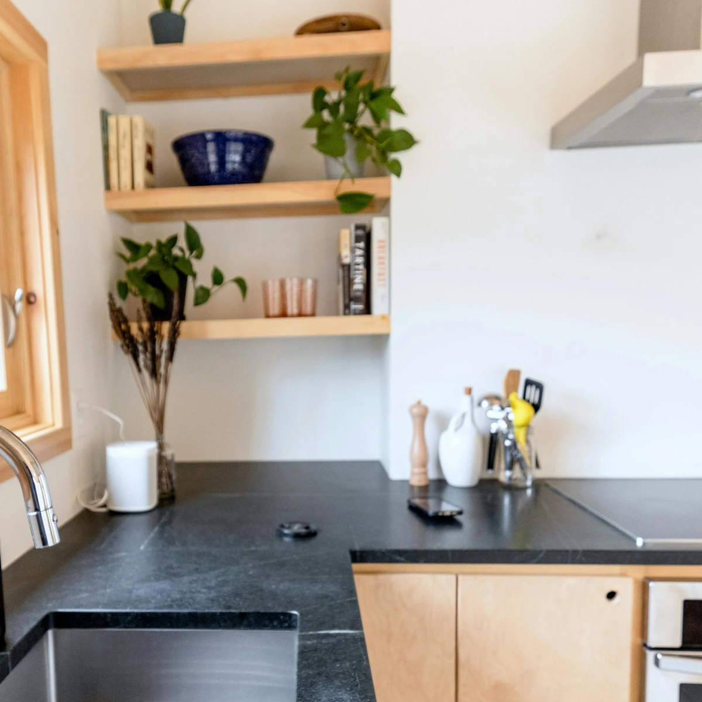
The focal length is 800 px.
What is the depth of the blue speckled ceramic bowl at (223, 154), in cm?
218.9
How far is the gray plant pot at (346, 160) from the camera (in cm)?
221.2
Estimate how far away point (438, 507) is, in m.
1.812
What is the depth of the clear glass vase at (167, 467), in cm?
213.3
